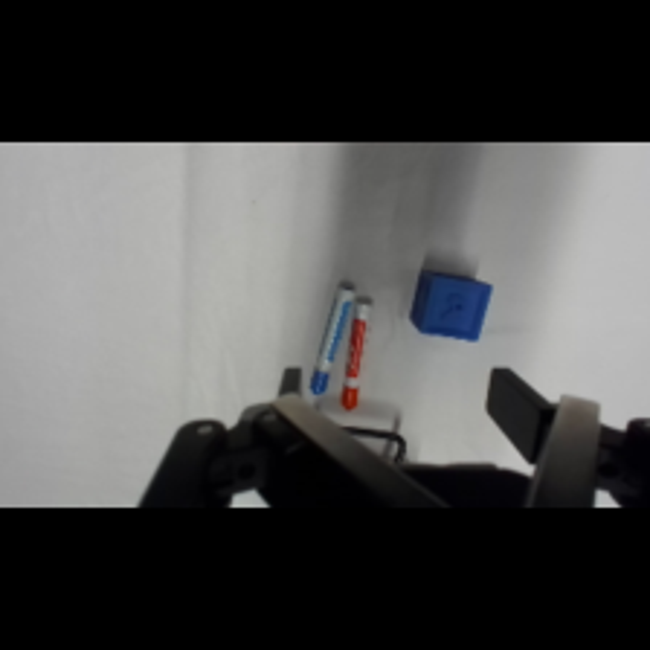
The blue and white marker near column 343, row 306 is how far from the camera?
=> 361 mm
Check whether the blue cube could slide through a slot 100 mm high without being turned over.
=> yes
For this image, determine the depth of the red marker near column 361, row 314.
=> 364 mm
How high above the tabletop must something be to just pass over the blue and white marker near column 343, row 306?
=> 16 mm
